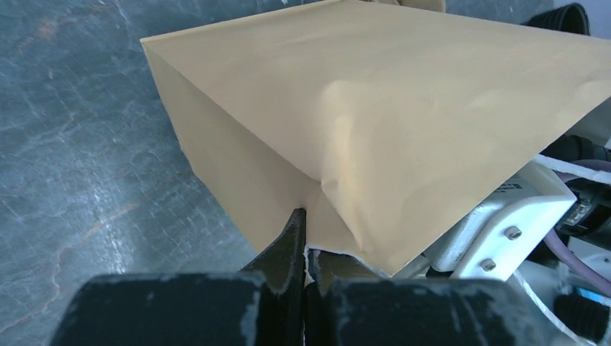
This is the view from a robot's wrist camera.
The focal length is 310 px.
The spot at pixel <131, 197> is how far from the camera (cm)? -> 30.6 cm
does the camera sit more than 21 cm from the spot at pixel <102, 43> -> yes
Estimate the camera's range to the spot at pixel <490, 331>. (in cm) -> 3.0 cm
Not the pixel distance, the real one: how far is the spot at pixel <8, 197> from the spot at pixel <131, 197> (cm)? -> 9.1 cm
